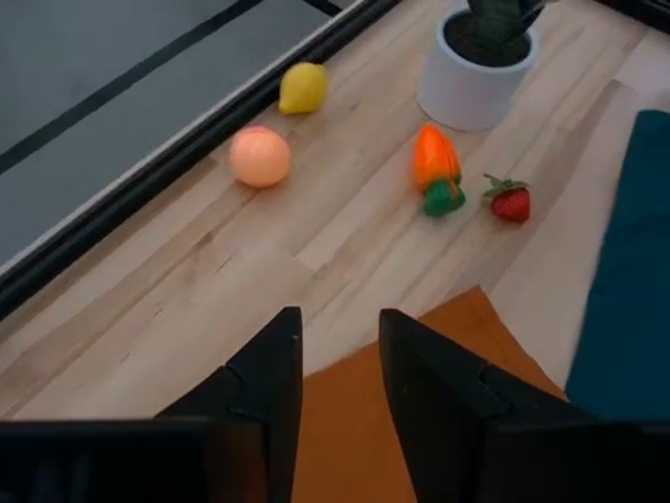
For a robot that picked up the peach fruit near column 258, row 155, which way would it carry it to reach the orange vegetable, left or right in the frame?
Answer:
right
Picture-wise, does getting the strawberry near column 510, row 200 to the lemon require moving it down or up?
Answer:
up
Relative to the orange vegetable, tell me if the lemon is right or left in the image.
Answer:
left
